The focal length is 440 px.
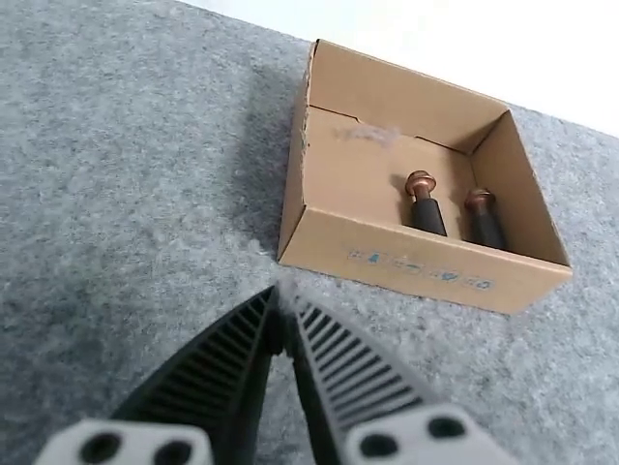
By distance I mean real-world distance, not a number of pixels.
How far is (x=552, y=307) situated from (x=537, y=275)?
0.214 feet

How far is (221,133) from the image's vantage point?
0.285 metres

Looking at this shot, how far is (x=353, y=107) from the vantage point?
32.4 centimetres

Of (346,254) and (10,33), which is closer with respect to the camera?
(346,254)

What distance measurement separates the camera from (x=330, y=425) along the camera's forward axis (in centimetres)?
7.9

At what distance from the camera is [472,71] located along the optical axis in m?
0.416

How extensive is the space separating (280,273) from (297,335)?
125mm

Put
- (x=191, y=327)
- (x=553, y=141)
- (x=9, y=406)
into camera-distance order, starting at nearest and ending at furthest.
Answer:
(x=9, y=406) < (x=191, y=327) < (x=553, y=141)

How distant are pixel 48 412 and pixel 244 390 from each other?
0.116 metres

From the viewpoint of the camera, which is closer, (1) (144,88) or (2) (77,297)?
(2) (77,297)

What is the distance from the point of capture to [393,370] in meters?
0.090

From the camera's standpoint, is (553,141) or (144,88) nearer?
(144,88)

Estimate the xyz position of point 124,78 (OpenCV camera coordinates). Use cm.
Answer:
(-12.1, -10.0, 28.7)

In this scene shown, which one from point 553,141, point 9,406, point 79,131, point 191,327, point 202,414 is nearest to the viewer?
point 202,414

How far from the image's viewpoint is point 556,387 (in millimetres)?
240

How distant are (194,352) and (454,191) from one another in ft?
0.853

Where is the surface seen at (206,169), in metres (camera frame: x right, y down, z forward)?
(-0.061, -0.038, 0.261)

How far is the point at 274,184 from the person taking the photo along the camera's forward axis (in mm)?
270

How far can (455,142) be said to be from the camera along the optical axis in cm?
34.4

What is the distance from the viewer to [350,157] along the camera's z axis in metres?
0.306

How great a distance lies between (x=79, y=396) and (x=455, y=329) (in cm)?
18.6

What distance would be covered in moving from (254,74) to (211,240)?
0.534 feet

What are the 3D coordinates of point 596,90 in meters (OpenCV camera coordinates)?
(0.281, -0.138, 0.427)
